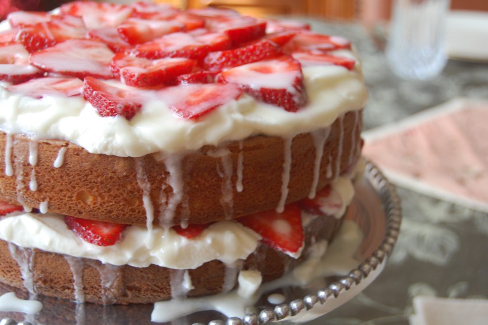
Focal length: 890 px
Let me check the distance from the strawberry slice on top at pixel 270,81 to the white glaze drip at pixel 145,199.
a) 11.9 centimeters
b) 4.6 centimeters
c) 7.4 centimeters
c
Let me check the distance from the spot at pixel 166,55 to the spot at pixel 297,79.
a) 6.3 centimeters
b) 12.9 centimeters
a
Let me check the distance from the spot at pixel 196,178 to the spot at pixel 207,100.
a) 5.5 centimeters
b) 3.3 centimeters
b
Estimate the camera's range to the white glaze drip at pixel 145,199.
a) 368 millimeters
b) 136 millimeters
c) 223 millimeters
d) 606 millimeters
a
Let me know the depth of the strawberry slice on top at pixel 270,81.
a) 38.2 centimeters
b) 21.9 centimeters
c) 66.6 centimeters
a
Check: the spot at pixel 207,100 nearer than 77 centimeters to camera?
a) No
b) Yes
b
